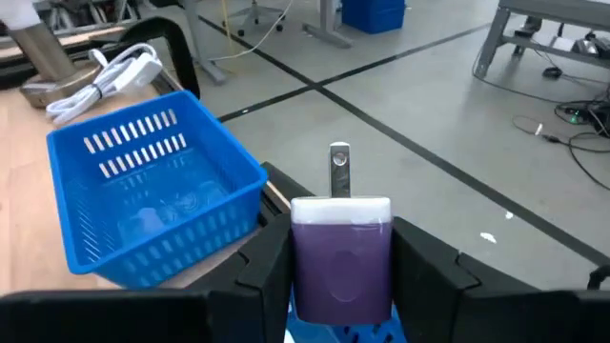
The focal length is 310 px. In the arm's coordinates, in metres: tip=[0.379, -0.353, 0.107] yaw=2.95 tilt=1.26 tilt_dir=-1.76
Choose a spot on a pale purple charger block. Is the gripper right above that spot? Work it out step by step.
Pale purple charger block: pixel (340, 255)
Going straight down, the gripper lands at: (335, 225)
Gap right in the picture ≈ -0.001 m
Gap up in the picture ≈ -0.024 m
Picture right, in the arm's axes = (cos(yaw), sin(yaw)) = (cos(2.95), sin(2.95)) = (-0.982, 0.190)
Picture up, in the arm's axes = (-sin(yaw), cos(yaw)) = (-0.190, -0.982)
Move = gap right × picture right + gap up × picture up = -0.001 × (-0.982, 0.190) + (-0.024) × (-0.190, -0.982) = (0.006, 0.023) m
Target = tip + move = (0.379, -0.353) + (0.006, 0.023) = (0.385, -0.330) m
Distance to move = √(0.006² + 0.023²) = 0.024 m
Lined up (within 0.02 m)? 0.024 ≥ 0.02, so no
